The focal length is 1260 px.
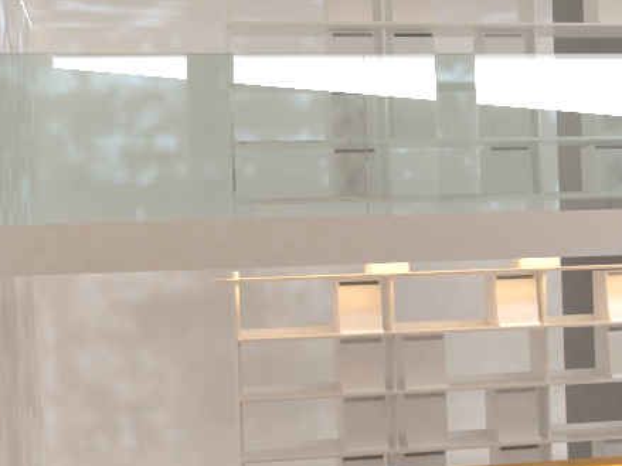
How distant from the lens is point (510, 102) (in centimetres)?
601

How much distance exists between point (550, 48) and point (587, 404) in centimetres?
387

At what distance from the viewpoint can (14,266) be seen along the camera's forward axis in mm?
5550

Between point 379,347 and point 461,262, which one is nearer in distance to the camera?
point 379,347

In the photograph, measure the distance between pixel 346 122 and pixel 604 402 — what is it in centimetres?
379

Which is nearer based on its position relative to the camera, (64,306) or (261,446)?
(261,446)

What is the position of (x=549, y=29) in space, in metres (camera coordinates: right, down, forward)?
(1.39, -1.19, 7.26)

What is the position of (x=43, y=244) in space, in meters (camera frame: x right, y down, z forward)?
(-1.17, 0.05, 5.57)

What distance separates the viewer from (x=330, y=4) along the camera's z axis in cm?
708

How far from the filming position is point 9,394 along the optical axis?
7.67m

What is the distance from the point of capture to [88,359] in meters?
10.8

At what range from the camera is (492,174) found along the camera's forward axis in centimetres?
599

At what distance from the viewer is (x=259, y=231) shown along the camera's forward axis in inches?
225

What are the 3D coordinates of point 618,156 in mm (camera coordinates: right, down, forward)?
(1507, -375, 6086)

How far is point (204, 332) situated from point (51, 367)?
1.32 metres

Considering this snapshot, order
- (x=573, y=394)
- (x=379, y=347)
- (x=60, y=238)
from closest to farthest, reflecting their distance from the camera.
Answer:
(x=60, y=238) < (x=379, y=347) < (x=573, y=394)

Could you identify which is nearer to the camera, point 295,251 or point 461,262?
point 295,251

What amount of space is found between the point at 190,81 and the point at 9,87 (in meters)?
0.80

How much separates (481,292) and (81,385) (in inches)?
143

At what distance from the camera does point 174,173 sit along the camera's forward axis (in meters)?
5.77

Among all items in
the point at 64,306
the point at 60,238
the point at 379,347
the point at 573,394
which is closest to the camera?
the point at 60,238

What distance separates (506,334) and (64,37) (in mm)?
4701

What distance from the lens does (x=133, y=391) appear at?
10.9 m
